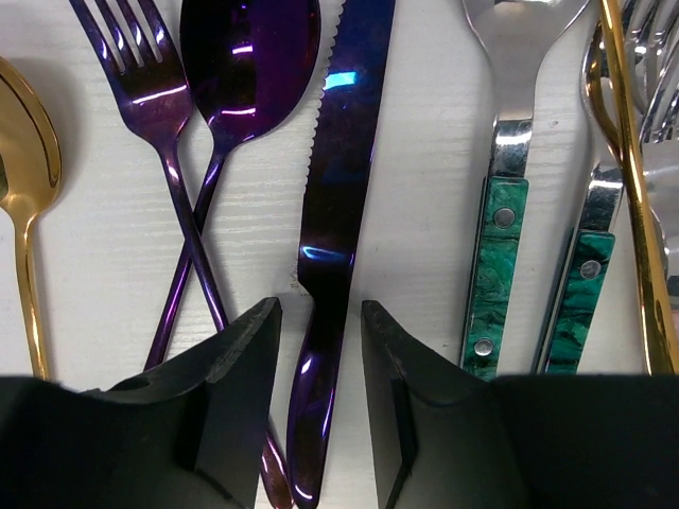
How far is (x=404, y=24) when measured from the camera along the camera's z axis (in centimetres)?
12.1

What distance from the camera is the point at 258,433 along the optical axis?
11.1cm

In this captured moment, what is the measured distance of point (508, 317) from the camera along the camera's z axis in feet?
0.48

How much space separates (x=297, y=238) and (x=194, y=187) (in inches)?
1.48

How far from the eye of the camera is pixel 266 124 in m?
0.12

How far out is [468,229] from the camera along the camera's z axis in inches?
5.46

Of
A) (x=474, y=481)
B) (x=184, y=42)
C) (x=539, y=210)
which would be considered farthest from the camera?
(x=539, y=210)

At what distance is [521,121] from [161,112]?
0.355 ft

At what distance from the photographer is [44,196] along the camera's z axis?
133 mm

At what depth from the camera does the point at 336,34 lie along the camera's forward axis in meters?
0.12

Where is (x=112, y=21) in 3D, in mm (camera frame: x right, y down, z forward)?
(-64, -69, 118)

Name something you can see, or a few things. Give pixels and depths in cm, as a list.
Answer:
- crossed purple fork (149, 95): 12.3 cm
- dark blue-purple knife (337, 191): 13.5 cm
- gold spoon (27, 159): 12.2 cm

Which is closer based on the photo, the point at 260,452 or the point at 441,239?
the point at 260,452

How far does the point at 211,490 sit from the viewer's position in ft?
0.24

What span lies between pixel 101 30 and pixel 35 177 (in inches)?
1.92

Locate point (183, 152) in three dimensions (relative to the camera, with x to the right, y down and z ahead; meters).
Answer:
(-0.049, -0.035, 0.133)

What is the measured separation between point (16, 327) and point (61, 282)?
28mm

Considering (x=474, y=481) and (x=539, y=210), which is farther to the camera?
(x=539, y=210)
